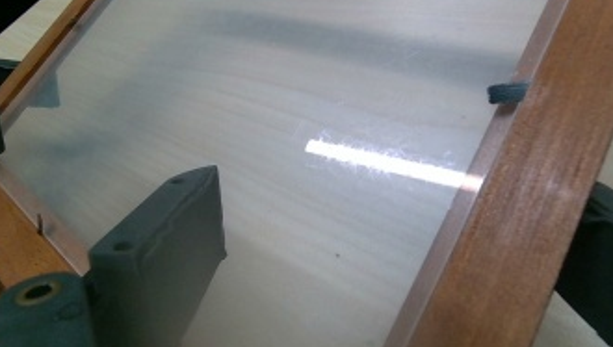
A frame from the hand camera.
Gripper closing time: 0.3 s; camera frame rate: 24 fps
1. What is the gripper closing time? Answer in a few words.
0.3 s
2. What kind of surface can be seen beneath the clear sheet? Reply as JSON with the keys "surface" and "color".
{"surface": "tabletop", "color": "pale beige"}
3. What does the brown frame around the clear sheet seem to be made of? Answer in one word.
Wood
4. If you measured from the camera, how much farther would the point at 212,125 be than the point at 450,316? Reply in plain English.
Roughly 15.6 cm farther from the camera.
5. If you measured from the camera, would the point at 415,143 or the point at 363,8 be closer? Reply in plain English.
The closer one is the point at 415,143.
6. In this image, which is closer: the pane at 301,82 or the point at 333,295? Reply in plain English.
That's the point at 333,295.
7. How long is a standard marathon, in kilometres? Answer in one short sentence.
A standard marathon is about 42.2 kilometres long.
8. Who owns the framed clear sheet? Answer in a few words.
Can't tell from the photo.
